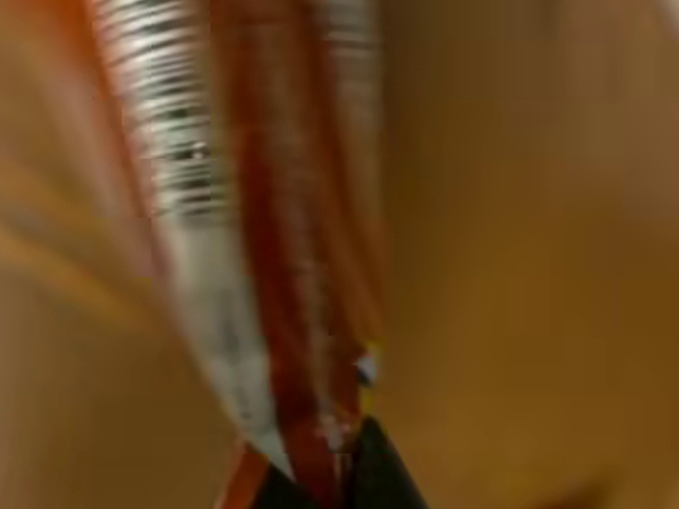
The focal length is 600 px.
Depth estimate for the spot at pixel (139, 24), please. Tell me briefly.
About 21.4 cm from the camera.

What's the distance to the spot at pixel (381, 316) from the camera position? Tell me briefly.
Maybe 33.2 cm.

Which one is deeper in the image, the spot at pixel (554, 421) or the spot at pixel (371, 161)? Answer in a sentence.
The spot at pixel (554, 421) is deeper.

